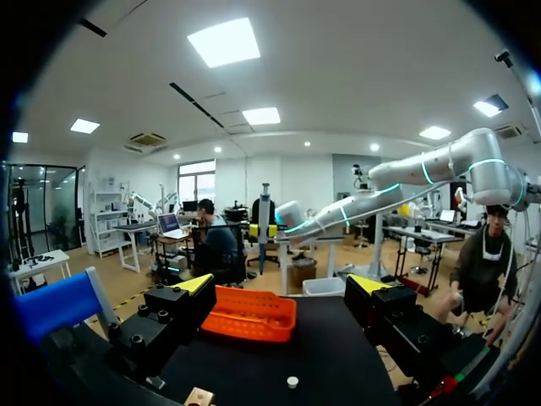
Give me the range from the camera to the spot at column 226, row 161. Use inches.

212.1

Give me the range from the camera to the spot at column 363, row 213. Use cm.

59.5

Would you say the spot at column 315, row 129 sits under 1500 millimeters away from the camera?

no

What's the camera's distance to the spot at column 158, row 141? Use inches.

129.2

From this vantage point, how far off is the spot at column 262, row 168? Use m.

5.222

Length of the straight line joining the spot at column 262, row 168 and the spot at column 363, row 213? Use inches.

191.6

